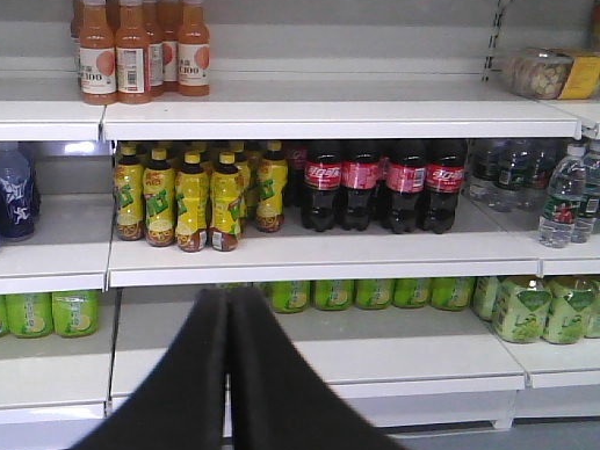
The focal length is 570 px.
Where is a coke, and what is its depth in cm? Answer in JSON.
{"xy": [323, 173], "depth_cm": 121.1}
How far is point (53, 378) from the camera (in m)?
1.193
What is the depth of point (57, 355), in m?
1.256
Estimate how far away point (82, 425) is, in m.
1.157
